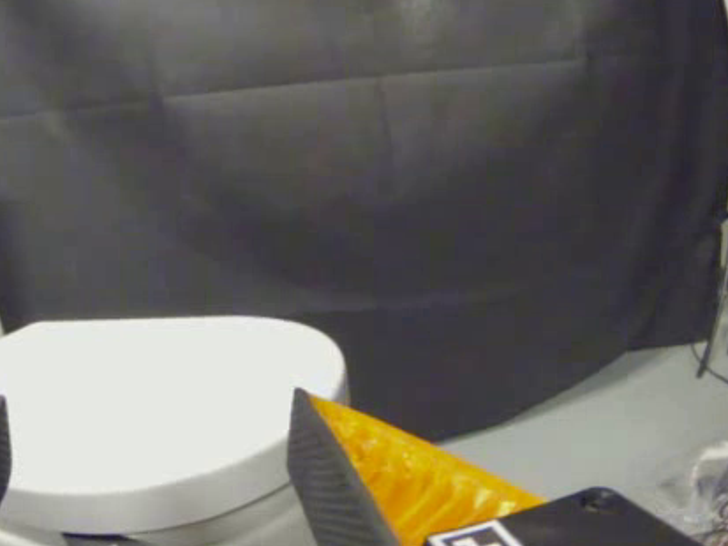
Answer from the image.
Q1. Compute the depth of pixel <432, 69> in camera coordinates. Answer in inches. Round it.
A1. Approx. 30 in.

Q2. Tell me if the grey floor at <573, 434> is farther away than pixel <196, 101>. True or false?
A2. True.

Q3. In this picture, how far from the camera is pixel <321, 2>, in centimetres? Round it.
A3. Approx. 72 cm.

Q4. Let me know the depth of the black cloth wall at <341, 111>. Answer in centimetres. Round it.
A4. Approx. 77 cm.

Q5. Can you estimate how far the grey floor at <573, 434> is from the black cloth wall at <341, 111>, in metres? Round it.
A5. Approx. 0.71 m.

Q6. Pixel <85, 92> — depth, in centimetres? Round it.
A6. Approx. 72 cm.

